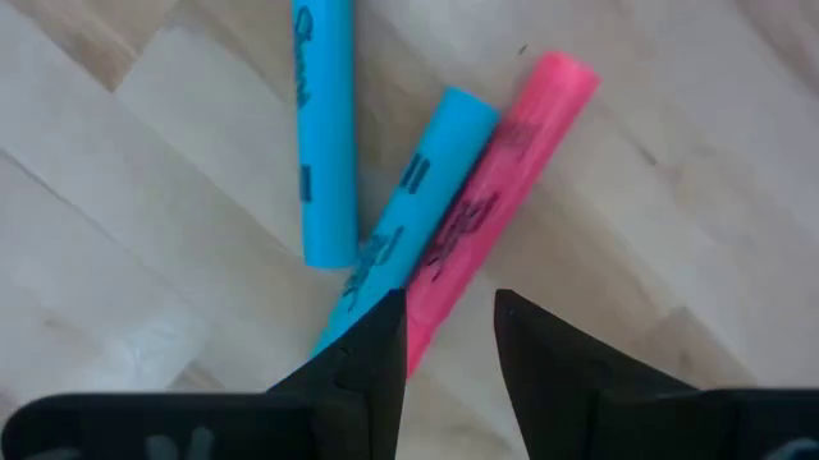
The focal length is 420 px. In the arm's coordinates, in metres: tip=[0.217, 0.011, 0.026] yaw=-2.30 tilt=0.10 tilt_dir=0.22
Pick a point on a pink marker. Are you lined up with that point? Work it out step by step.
Pink marker: at (493, 206)
Where the gripper would land: (451, 267)
Gap right in the picture ≈ 0.012 m
Gap up in the picture ≈ 0.020 m
Picture right, in the arm's axes = (cos(yaw), sin(yaw)) = (cos(-2.30), sin(-2.30)) = (-0.666, -0.746)
Picture up, in the arm's axes = (-sin(yaw), cos(yaw)) = (0.746, -0.666)
Move = gap right × picture right + gap up × picture up = 0.012 × (-0.666, -0.746) + 0.020 × (0.746, -0.666) = (0.007, -0.022) m
New position = tip + move = (0.217, 0.011) + (0.007, -0.022) = (0.224, -0.011) m
Distance to move = √(0.007² + (-0.022)²) = 0.023 m
Lined up (within 0.02 m)? 0.023 ≥ 0.02, so no
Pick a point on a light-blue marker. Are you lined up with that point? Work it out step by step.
Light-blue marker: at (410, 216)
Where the gripper would land: (451, 267)
Gap right in the picture ≈ -0.013 m
Gap up in the picture ≈ 0.016 m
Picture right, in the arm's axes = (cos(yaw), sin(yaw)) = (cos(-2.30), sin(-2.30)) = (-0.666, -0.746)
Picture up, in the arm's axes = (-sin(yaw), cos(yaw)) = (0.746, -0.666)
Move = gap right × picture right + gap up × picture up = -0.013 × (-0.666, -0.746) + 0.016 × (0.746, -0.666) = (0.021, -0.001) m
New position = tip + move = (0.217, 0.011) + (0.021, -0.001) = (0.238, 0.010) m
Distance to move = √(0.021² + (-0.001)²) = 0.021 m
Lined up (within 0.02 m)? 0.021 ≥ 0.02, so no
